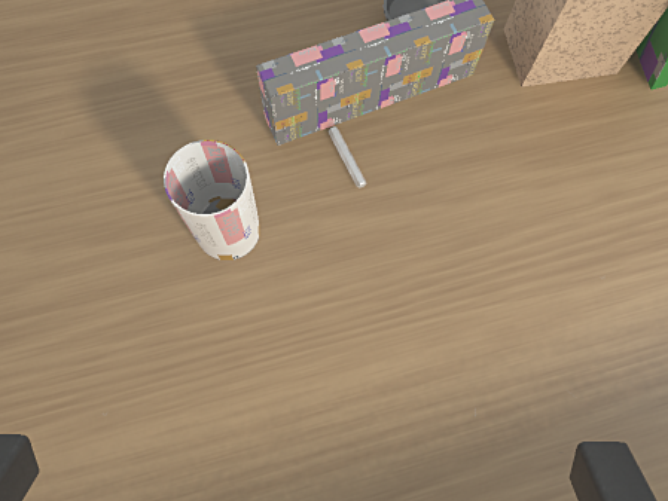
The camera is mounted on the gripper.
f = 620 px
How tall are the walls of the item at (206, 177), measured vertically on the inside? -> 0.081 meters
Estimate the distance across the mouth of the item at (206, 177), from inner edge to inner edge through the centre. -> 0.048 meters
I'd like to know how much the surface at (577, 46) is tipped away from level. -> 90 degrees
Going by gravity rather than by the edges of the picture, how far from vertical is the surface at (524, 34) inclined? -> 0 degrees
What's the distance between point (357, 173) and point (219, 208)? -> 0.106 meters
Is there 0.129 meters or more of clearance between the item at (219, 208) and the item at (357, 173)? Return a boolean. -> false
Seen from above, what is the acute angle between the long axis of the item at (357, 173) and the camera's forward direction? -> 28 degrees
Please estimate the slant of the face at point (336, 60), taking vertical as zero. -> 90 degrees
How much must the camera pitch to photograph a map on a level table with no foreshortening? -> 19 degrees
